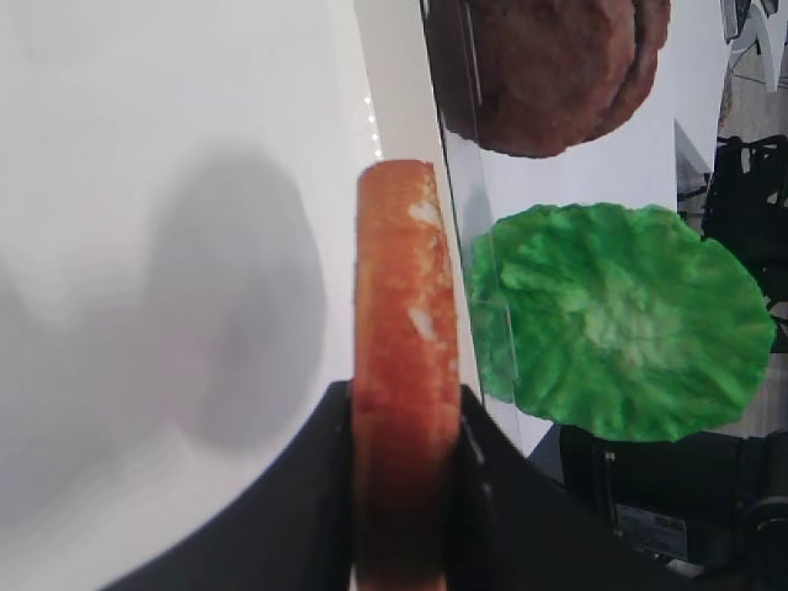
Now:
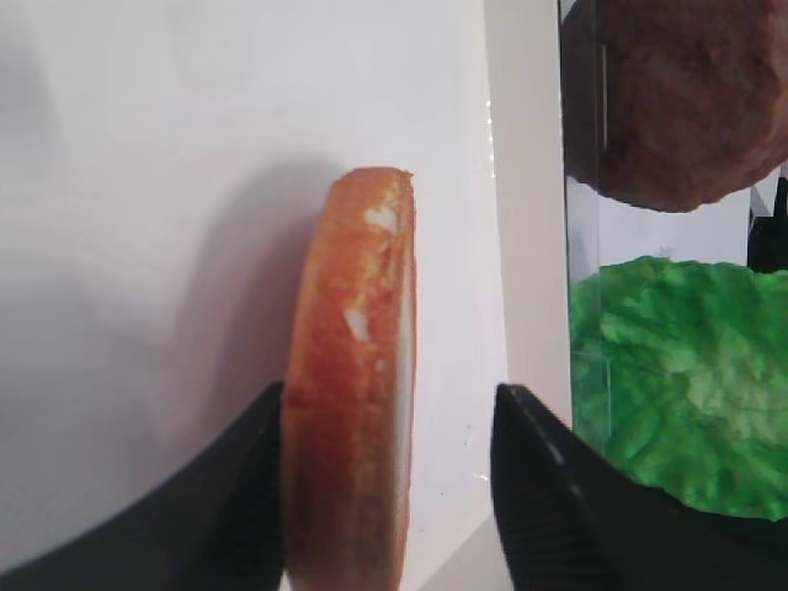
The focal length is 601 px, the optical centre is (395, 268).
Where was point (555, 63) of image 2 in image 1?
[418, 23]
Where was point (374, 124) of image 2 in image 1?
[237, 87]
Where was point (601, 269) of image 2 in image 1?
[499, 221]
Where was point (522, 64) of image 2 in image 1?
[389, 26]
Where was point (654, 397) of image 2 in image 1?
[557, 337]
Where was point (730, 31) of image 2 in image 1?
out of view
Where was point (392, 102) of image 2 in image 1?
[254, 66]
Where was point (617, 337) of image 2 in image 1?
[517, 284]
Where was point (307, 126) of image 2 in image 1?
[161, 89]
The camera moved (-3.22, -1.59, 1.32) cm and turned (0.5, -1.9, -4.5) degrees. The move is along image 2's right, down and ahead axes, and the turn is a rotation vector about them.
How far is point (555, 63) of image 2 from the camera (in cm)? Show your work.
In image 1: (418, 23)
Lens distortion: small
Without the rotation = (418, 23) rotated by (-0.5, 1.9, 4.5) degrees = (457, 32)
Disparity in x = 457 - 555 = -98 px
Pixels from centre = 457 - 395 = 62 px
Depth = (focal length * move right - pixels from centre * move ahead) / disparity = (601 * (-3.22) - 62 * 1.32) / (-98) = (-1935.22 - 81.84) / (-98) = -2017.06 / (-98) = 20.6 cm
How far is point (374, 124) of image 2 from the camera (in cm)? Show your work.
In image 1: (237, 87)
Lens distortion: small
Without the rotation = (237, 87) rotated by (-0.5, 1.9, 4.5) degrees = (273, 83)
Disparity in x = 273 - 374 = -101 px
Pixels from centre = 273 - 395 = -122 px
Depth = (focal length * move right - pixels from centre * move ahead) / disparity = (601 * (-3.22) - (-122) * 1.32) / (-101) = (-1935.22 - (-161.04)) / (-101) = -1774.18 / (-101) = 17.6 cm
